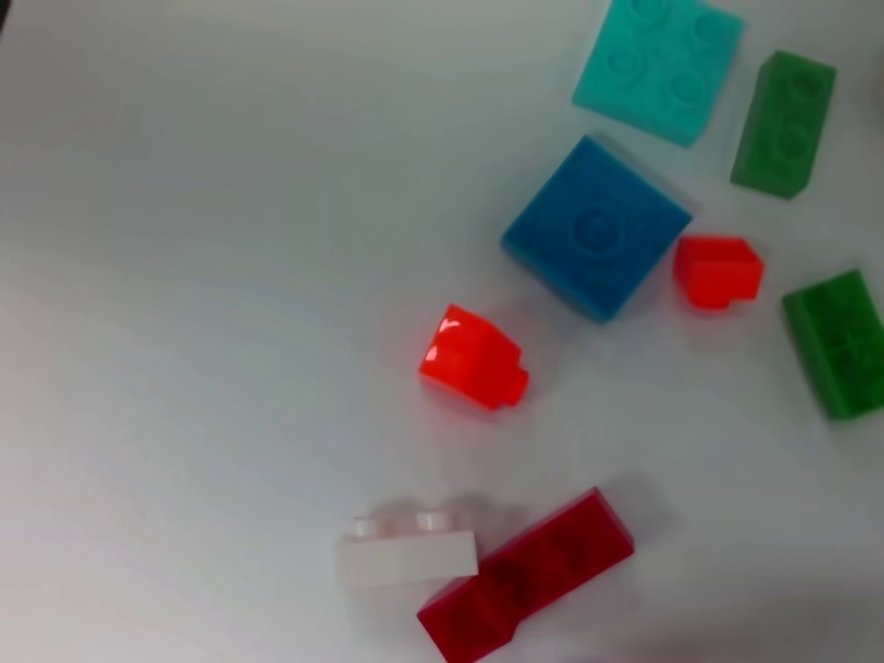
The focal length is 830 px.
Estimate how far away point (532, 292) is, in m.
0.203
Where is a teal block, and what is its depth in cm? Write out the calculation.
Location: (659, 66)
Edge pixels: (599, 36), (722, 85)
Span in the image = sqrt((722 - 599)^2 + (85 - 36)^2) = 132 px
Physical span: about 3.2 cm
Distance = focal length * physical span / span in the image = 830 * 3.2 / 132 = 20.1 cm
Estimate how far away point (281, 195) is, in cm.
20.3
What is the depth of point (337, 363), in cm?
19.9
